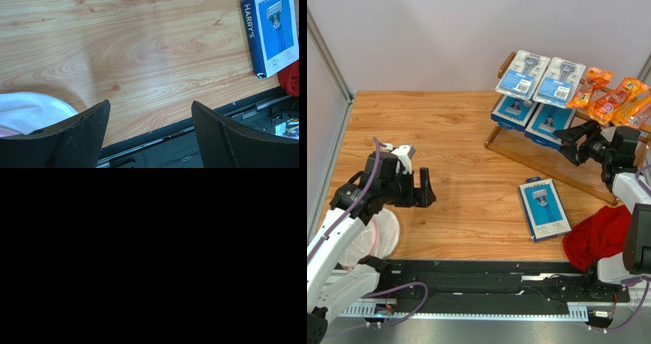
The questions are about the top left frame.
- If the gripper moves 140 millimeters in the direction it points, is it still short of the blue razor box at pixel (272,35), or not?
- yes
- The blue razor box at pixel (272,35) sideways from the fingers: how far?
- Maybe 0.282 meters right.
